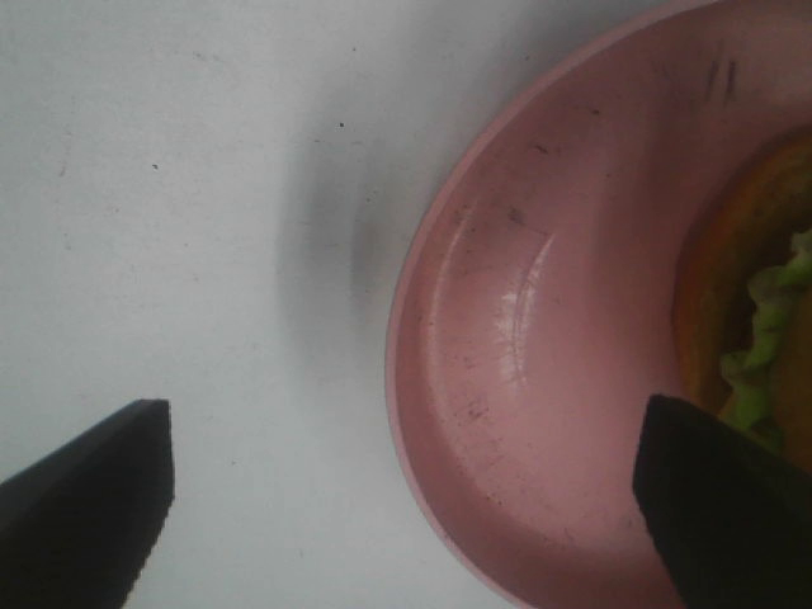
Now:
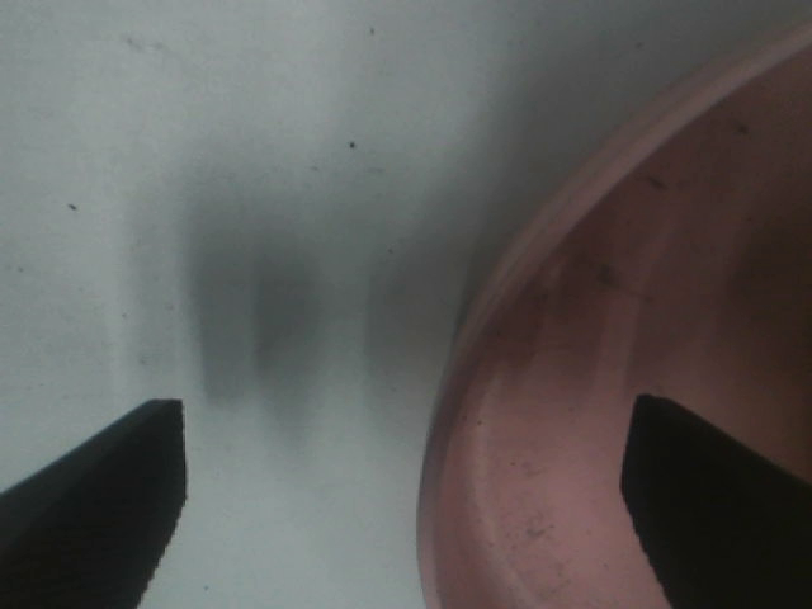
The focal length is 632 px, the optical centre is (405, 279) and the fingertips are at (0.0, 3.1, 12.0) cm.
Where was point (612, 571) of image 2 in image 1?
[534, 450]
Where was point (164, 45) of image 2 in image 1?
[220, 57]
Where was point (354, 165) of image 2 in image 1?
[343, 139]
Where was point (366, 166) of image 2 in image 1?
[351, 140]
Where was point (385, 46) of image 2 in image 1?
[363, 59]
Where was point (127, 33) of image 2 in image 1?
[196, 50]
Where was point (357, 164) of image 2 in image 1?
[345, 138]
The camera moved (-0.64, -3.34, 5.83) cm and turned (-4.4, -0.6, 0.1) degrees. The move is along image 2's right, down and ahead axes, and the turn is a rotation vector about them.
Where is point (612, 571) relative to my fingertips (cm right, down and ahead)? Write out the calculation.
Same point in image 1: (534, 450)
Lens distortion: small
Without the rotation = (534, 450) rotated by (4.4, 0.6, -0.1) degrees = (539, 399)
Parallax in y = 399 − 571 = -172 px
Pixels from centre = 399 − 279 = 120 px
Depth = (focal length × move down − pixels from centre × move ahead) ÷ parallax = (632 × (-3.34) − 120 × 5.83) ÷ (-172) = (-2110.88 − 699.6) ÷ (-172) = -2810.48 ÷ (-172) = 16.3 cm
Right of the camera = (x − centre x) × depth ÷ focal length = (612 − 405) × 16.3 ÷ 632 = 5.3 cm
Down from the camera = (y − centre y) × depth ÷ focal length = (571 − 279) × 16.3 ÷ 632 = 7.5 cm
From the fingertips = (right, down, depth) − fingertips = (5.3, 7.5, 16.3) − (0.0, 3.1, 12.0) = (5.3, 4.4, 4.3) cm
If I closed now, would that point be between the fingertips? no
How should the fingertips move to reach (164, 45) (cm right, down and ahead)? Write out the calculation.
Same point in image 1: (220, 57)
Lens distortion: small
Without the rotation = (220, 57) rotated by (4.4, 0.6, -0.1) degrees = (221, 2)
Parallax in x = 221 − 164 = 57 px
Pixels from centre = 221 − 405 = -184 px
Depth = (focal length × move right − pixels from centre × move ahead) ÷ parallax = (632 × (-0.64) − (-184) × 5.83) ÷ 57 = (-404.48 − (-1072.72)) ÷ 57 = 668.24 ÷ 57 = 11.7 cm
Right of the camera = (x − centre x) × depth ÷ focal length = (164 − 405) × 11.7 ÷ 632 = -4.5 cm
Down from the camera = (y − centre y) × depth ÷ focal length = (45 − 279) × 11.7 ÷ 632 = -4.3 cm
From the fingertips = (right, down, depth) − fingertips = (-4.5, -4.3, 11.7) − (0.0, 3.1, 12.0) = (-4.5, -7.4, -0.3) cm
If I closed now, would that point be between the fingertips? no
